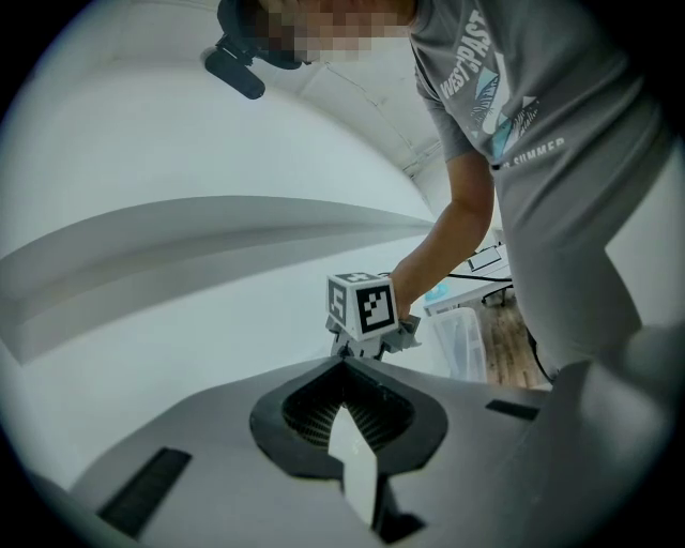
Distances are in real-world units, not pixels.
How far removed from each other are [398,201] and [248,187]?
1320mm

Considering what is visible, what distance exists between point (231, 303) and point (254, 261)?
14.4 cm

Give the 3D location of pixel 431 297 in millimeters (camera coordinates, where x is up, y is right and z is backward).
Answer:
(-178, 709, -1191)

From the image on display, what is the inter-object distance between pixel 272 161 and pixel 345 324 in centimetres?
54.9

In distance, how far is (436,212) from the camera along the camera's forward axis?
12.025 ft

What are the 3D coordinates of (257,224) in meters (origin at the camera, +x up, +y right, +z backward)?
(0.162, -0.274, -0.470)

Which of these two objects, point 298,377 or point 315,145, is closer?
point 298,377

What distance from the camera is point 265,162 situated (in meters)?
0.417

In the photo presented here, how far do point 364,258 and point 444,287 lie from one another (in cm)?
80.3

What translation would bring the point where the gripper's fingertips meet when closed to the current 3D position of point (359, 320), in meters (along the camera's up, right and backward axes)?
(0.004, 0.009, -0.059)

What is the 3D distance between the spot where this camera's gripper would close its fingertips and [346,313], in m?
0.073

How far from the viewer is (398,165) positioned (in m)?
3.160

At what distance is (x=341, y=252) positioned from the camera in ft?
2.458

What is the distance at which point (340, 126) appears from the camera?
4.751 ft

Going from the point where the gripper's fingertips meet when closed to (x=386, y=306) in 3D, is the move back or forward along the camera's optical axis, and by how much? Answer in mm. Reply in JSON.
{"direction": "forward", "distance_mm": 80}

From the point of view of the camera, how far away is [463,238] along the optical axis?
0.751 ft

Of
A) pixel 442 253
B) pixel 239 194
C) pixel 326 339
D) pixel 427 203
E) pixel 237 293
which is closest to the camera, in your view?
pixel 442 253

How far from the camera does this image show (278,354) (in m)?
0.399

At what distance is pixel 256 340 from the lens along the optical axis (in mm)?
376

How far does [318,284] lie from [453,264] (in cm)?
44.4

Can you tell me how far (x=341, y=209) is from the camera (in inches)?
26.06

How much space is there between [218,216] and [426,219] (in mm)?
2387

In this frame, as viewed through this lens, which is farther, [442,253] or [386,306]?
[442,253]

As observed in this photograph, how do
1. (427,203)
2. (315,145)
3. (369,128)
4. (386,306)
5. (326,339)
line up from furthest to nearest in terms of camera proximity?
(427,203)
(369,128)
(315,145)
(326,339)
(386,306)

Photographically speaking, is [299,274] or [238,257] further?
[299,274]

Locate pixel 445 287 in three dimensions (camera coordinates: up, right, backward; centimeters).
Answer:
(-10.3, 83.6, -118.6)

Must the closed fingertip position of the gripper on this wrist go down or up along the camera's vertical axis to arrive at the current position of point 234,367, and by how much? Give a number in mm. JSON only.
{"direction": "down", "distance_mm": 170}
